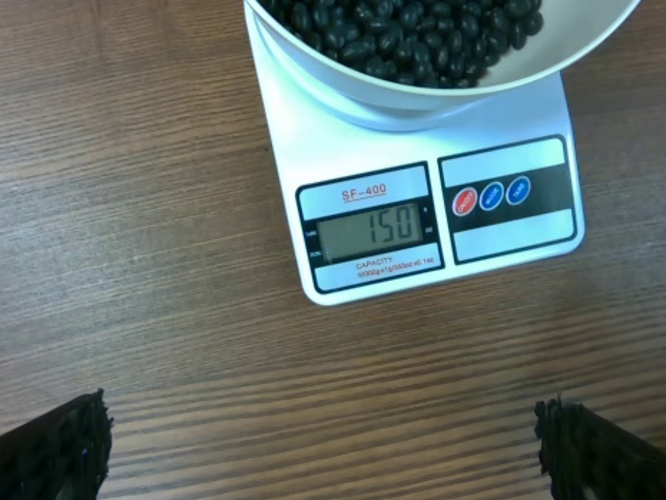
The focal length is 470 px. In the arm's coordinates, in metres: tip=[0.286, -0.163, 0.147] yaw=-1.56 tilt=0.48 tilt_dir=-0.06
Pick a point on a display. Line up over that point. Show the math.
Display: at (378, 229)
Where the gripper would land: (322, 329)
Gap right in the image: about 0.028 m
Gap up in the image: about 0.053 m
Image right, in the arm's axes = (cos(yaw), sin(yaw)) = (cos(-1.56), sin(-1.56)) = (0.011, -1.000)
Image up, in the arm's axes = (-sin(yaw), cos(yaw)) = (1.000, 0.011)
Move = gap right * image right + gap up * image up = 0.028 * (0.011, -1.000) + 0.053 * (1.000, 0.011) = (0.053, -0.027) m
Target = tip + move = (0.286, -0.163) + (0.053, -0.027) = (0.339, -0.190) m
Distance to move = sqrt(0.053^2 + (-0.027)^2) = 0.059 m
Lined up before moving (within 0.02 m)? 0.059 >= 0.02, so no
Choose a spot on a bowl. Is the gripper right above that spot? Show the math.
Bowl: at (572, 23)
Where the gripper would land: (322, 329)
Gap right in the image: about 0.097 m
Gap up in the image: about 0.132 m
Image right, in the arm's axes = (cos(yaw), sin(yaw)) = (cos(-1.56), sin(-1.56)) = (0.011, -1.000)
Image up, in the arm's axes = (-sin(yaw), cos(yaw)) = (1.000, 0.011)
Move = gap right * image right + gap up * image up = 0.097 * (0.011, -1.000) + 0.132 * (1.000, 0.011) = (0.133, -0.096) m
Target = tip + move = (0.286, -0.163) + (0.133, -0.096) = (0.419, -0.259) m
Distance to move = sqrt(0.133^2 + (-0.096)^2) = 0.164 m
Lined up (within 0.02 m)? 0.164 >= 0.02, so no
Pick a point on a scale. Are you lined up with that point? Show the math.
Scale: at (431, 195)
Where the gripper would land: (322, 329)
Gap right in the image: about 0.054 m
Gap up in the image: about 0.070 m
Image right, in the arm's axes = (cos(yaw), sin(yaw)) = (cos(-1.56), sin(-1.56)) = (0.011, -1.000)
Image up, in the arm's axes = (-sin(yaw), cos(yaw)) = (1.000, 0.011)
Move = gap right * image right + gap up * image up = 0.054 * (0.011, -1.000) + 0.070 * (1.000, 0.011) = (0.071, -0.053) m
Target = tip + move = (0.286, -0.163) + (0.071, -0.053) = (0.357, -0.216) m
Distance to move = sqrt(0.071^2 + (-0.053)^2) = 0.089 m
Lined up (within 0.02 m)? 0.089 >= 0.02, so no
